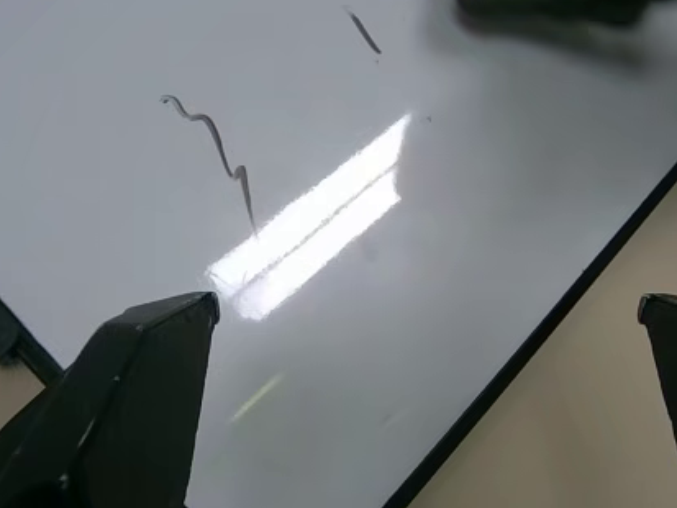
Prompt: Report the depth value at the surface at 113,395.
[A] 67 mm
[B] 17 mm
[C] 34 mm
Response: [A] 67 mm

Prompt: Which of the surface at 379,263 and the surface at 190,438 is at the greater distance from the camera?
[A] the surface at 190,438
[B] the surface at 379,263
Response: [B] the surface at 379,263

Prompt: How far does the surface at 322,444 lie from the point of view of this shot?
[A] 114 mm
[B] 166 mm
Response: [B] 166 mm

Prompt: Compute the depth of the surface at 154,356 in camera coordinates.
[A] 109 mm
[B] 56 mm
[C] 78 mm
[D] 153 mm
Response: [C] 78 mm

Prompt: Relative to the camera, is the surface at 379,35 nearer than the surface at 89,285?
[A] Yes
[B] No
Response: [B] No

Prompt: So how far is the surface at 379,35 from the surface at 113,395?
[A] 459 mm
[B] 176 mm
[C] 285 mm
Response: [B] 176 mm

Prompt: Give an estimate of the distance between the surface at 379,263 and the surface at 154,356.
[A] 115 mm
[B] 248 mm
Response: [A] 115 mm

